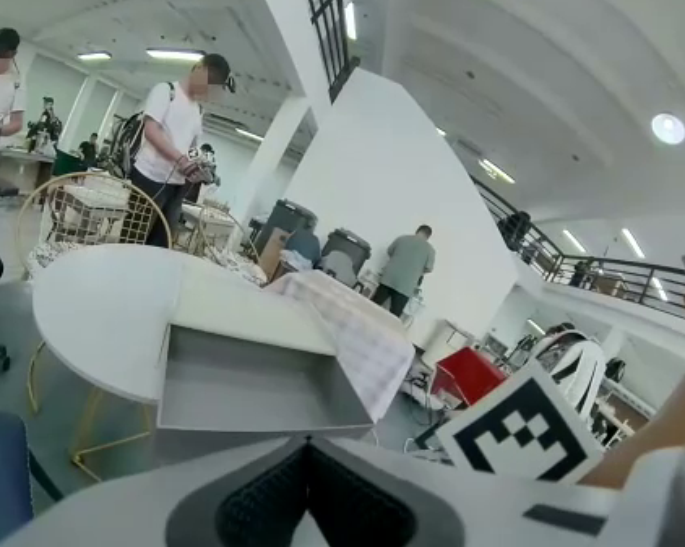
[request] Point column 465, row 219 or point column 466, row 447, farther from camera?
[reply] Point column 465, row 219.
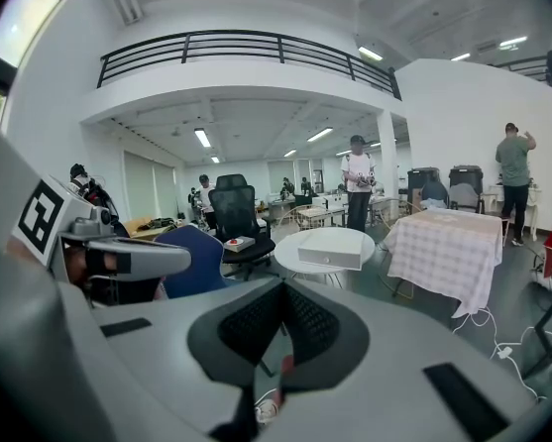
[request] Point column 389, row 215 or point column 266, row 70, farther from camera?
[reply] Point column 389, row 215.
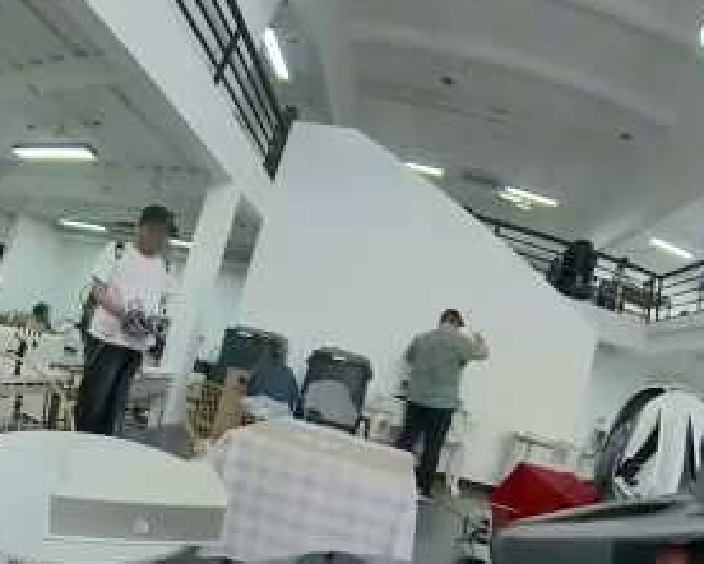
[request] Point column 575, row 105 or point column 146, row 465, farther from camera?
[reply] Point column 575, row 105.
